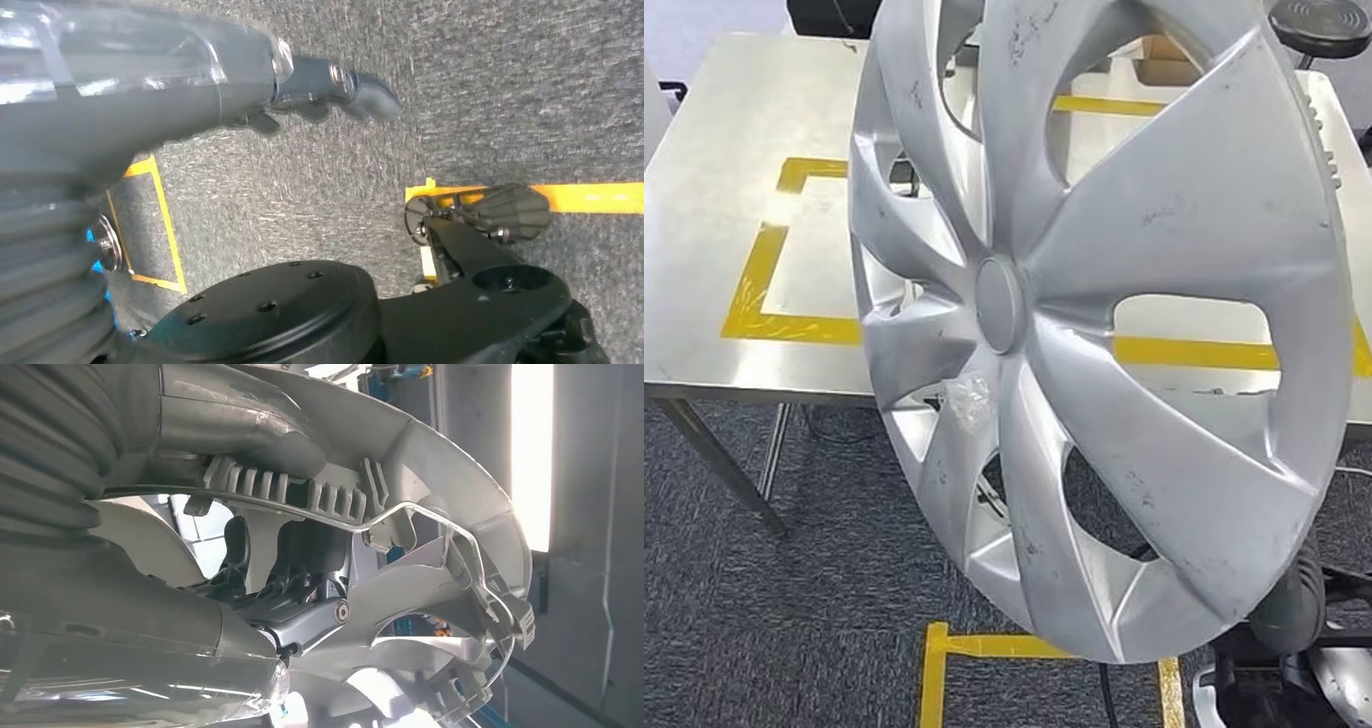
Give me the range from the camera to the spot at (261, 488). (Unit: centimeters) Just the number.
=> 11.3
